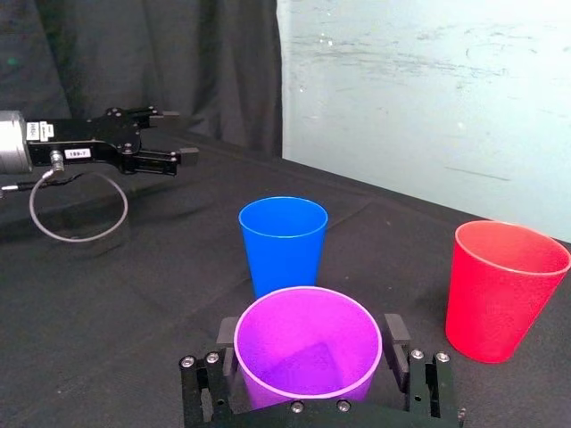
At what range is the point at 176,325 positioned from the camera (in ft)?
0.88

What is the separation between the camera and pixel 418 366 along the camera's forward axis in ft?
0.48

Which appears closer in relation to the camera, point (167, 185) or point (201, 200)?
point (201, 200)

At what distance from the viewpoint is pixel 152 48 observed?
2.457ft

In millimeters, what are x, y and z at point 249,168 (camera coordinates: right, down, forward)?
(-65, -85, 581)

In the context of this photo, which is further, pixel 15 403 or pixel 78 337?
pixel 78 337

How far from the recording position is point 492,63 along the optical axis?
0.61m

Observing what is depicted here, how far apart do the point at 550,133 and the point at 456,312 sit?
1.714 feet

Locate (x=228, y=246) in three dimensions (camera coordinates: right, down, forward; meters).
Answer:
(-0.063, 0.028, 0.368)

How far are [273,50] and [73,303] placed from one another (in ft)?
2.48

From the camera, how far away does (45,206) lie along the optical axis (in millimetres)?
448

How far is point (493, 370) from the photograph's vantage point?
23.2 cm

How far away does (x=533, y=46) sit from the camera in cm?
56.4

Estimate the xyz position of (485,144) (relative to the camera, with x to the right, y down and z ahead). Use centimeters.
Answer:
(37.1, -14.1, 65.8)

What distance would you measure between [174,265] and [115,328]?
0.283 ft

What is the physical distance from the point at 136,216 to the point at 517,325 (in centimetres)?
39.6

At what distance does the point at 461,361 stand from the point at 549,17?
0.58 meters

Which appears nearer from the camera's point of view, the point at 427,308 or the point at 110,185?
the point at 427,308

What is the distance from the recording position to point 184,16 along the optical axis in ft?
2.49

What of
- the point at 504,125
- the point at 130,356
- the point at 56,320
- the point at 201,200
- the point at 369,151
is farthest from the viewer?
the point at 369,151

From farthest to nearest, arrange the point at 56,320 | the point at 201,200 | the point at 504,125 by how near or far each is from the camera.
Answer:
the point at 504,125
the point at 201,200
the point at 56,320

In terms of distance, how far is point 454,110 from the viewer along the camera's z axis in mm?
673

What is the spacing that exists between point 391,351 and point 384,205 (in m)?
0.32
